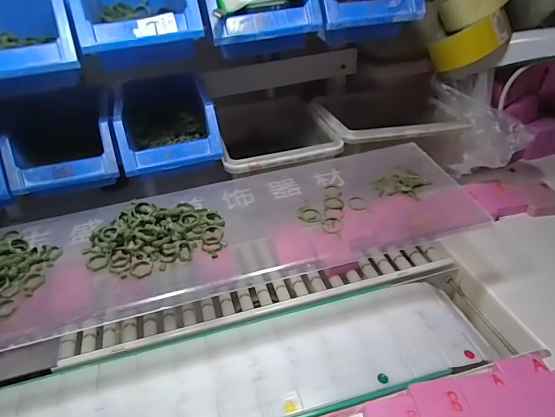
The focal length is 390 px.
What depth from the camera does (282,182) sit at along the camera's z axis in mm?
481

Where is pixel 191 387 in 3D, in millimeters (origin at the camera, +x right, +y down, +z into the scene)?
(-85, 177, 367)

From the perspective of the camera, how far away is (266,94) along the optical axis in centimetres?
66.5

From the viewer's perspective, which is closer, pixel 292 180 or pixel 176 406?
pixel 176 406

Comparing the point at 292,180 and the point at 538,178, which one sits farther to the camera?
the point at 538,178

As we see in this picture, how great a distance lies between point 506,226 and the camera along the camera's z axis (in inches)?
21.19

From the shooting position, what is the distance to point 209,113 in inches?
19.11

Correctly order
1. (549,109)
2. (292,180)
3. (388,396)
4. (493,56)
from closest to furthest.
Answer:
(388,396) < (292,180) < (493,56) < (549,109)

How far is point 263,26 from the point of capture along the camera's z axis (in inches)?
16.98

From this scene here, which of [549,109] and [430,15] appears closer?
[430,15]

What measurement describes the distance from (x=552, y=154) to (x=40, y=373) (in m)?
0.825

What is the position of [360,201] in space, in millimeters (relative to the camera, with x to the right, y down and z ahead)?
(92, -7, 440)

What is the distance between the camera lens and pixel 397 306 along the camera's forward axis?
0.437m

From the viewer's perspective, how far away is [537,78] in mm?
729

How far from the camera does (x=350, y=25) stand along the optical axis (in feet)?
1.466

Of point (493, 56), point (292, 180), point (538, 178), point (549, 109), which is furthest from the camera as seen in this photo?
point (549, 109)

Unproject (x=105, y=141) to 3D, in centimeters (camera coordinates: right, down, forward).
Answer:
(-20.5, -7.8, 46.1)

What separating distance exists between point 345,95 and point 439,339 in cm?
42.7

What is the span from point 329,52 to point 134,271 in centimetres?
47.5

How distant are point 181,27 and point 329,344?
1.180ft

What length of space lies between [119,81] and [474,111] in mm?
518

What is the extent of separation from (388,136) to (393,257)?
0.529 ft

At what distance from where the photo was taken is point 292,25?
1.429ft
